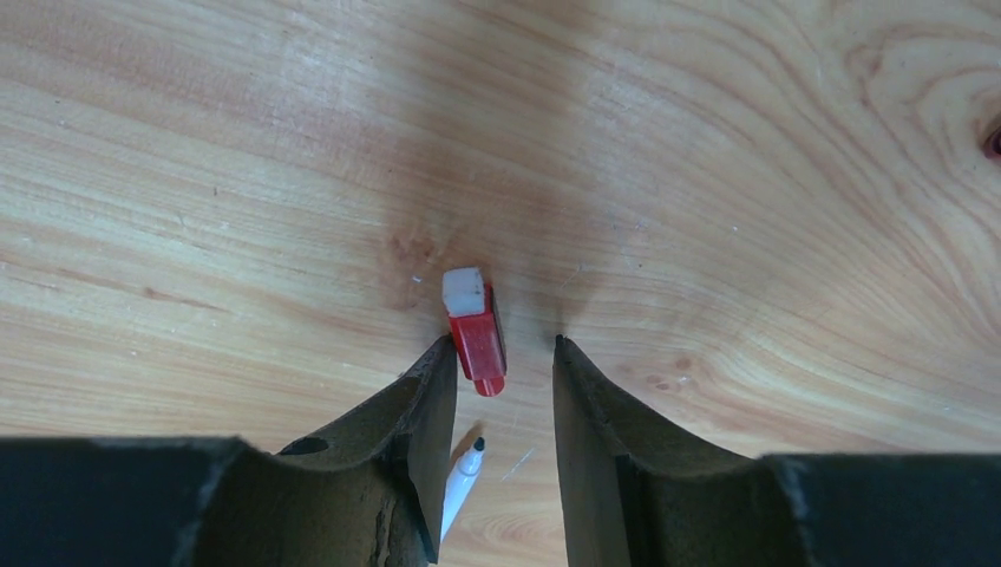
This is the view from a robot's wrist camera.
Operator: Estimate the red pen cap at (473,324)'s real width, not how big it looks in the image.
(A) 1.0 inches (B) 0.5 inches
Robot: (B)
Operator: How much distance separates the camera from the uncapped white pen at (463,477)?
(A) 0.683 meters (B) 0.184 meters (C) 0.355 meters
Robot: (B)
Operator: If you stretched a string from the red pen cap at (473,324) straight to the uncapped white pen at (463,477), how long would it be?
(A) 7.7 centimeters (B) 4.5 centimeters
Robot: (A)
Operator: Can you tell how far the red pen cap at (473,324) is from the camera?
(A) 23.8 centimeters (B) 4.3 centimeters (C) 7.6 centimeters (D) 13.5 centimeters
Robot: (D)
